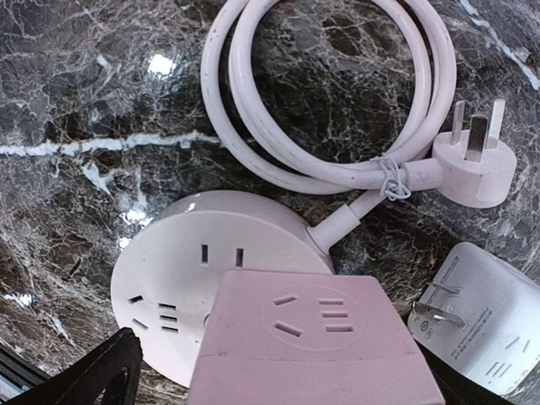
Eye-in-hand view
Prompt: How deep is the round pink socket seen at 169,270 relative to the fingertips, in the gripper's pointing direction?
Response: 0.020 m

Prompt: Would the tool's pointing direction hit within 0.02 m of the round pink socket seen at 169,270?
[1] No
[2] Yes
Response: 1

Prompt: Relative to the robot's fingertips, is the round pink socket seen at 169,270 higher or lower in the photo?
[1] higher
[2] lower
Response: 1

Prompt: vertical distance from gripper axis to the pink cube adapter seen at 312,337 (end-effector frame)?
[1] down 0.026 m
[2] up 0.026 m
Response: 2

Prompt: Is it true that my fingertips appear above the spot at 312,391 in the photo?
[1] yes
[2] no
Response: 1

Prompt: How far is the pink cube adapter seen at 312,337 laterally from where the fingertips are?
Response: right 0.013 m

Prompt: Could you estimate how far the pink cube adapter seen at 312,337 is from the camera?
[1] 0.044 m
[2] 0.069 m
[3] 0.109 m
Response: 2

